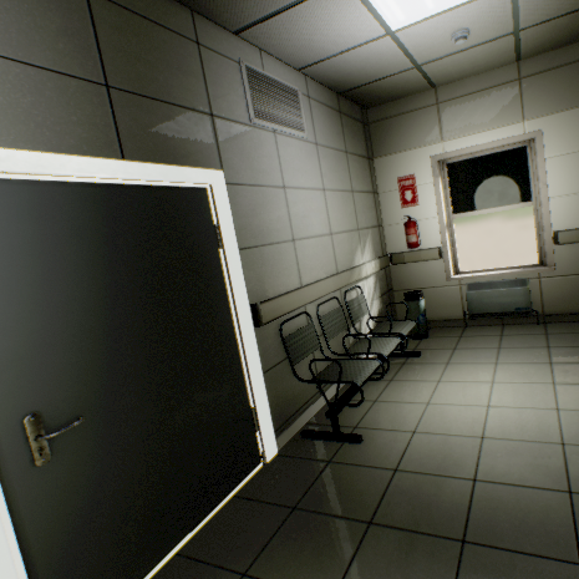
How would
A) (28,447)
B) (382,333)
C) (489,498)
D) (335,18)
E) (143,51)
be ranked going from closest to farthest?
1. (28,447)
2. (489,498)
3. (143,51)
4. (335,18)
5. (382,333)

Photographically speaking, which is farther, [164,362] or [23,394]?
[164,362]

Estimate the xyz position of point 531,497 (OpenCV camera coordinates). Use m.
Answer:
(1.35, 1.16, 2.11)

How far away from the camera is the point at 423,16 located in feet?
10.7

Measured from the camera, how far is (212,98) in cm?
294

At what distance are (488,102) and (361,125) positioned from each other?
5.43 ft

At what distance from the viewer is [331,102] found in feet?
15.4

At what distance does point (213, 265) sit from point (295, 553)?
69.8 inches

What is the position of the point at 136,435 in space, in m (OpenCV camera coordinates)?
(-0.79, 0.77, 2.19)

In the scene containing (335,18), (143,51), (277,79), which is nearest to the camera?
(143,51)

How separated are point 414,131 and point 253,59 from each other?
2854mm

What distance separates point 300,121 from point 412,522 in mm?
3525

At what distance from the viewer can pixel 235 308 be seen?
2.92 metres

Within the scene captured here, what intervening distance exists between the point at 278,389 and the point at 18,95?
2.47m

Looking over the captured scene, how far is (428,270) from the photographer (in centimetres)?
565

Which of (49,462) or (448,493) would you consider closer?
(49,462)

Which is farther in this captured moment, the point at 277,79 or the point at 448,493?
the point at 277,79

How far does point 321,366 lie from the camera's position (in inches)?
155

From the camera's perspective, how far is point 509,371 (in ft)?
12.3

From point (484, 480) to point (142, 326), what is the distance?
2.21 meters

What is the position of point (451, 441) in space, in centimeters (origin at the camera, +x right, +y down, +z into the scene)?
(118, 110, 280)

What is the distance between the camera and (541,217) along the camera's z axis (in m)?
4.84

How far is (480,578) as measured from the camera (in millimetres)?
1720
